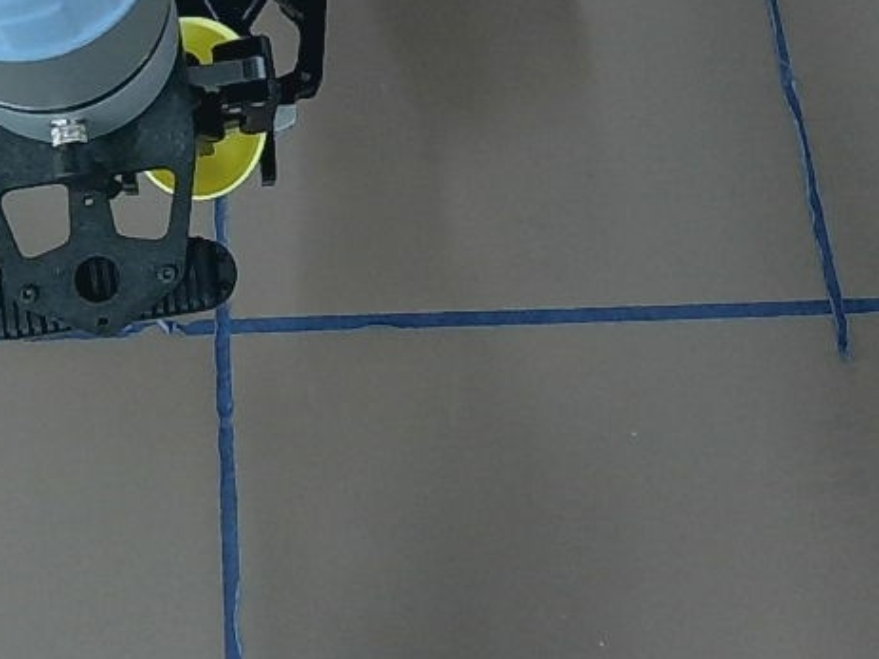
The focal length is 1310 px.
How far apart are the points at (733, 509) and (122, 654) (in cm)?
37.8
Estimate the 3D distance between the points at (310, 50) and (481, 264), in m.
0.264
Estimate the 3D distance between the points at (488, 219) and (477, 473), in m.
0.169
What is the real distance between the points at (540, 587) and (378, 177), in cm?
28.0
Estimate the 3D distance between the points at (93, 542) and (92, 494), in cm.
2.8
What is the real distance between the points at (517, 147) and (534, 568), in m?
0.277
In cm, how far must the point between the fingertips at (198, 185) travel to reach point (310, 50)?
8.7
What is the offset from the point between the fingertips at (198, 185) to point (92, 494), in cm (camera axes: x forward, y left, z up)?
13.7, 7.6, -18.7
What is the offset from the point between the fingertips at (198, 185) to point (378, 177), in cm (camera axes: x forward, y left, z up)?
23.4, -10.1, 0.2
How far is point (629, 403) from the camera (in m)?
0.826
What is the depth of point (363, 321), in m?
0.842
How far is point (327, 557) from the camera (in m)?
0.781
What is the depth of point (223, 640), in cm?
75.7
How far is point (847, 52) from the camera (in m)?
0.937
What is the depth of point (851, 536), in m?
0.797
